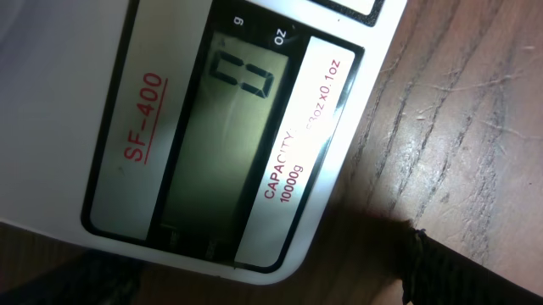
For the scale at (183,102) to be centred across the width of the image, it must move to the right.
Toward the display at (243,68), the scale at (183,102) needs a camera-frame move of 0.015 m to the right, 0.009 m up and 0.000 m back.
